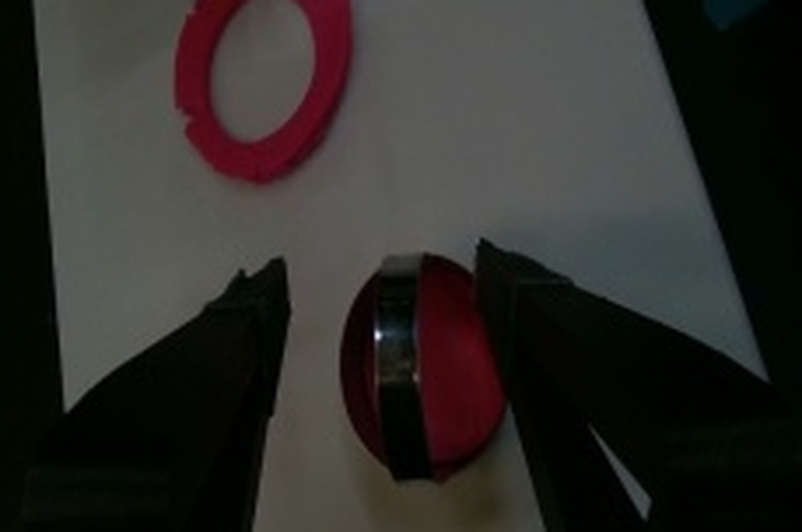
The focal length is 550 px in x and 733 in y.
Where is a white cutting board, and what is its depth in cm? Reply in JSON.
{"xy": [509, 89], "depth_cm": 21.4}
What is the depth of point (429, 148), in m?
0.220
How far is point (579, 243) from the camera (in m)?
0.198
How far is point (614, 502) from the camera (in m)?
0.105
